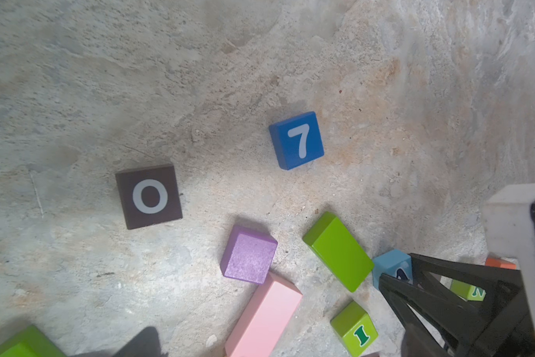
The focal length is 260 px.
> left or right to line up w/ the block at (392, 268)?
right
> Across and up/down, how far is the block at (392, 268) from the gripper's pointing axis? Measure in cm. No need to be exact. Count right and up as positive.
(9, -7)
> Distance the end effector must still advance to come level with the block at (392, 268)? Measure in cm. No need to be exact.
10
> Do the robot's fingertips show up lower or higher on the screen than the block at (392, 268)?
lower
